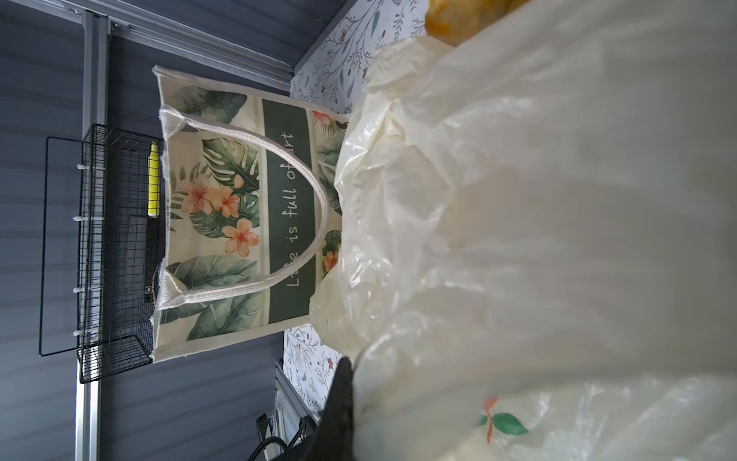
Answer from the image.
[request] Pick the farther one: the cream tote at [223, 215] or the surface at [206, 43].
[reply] surface at [206, 43]
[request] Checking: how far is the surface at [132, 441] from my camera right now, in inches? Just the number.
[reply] 21.4
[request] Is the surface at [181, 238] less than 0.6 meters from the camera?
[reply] yes
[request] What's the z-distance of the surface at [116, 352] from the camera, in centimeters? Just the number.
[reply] 51.2
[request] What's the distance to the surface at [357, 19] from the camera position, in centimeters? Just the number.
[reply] 41.2
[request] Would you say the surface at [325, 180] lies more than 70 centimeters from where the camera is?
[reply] no
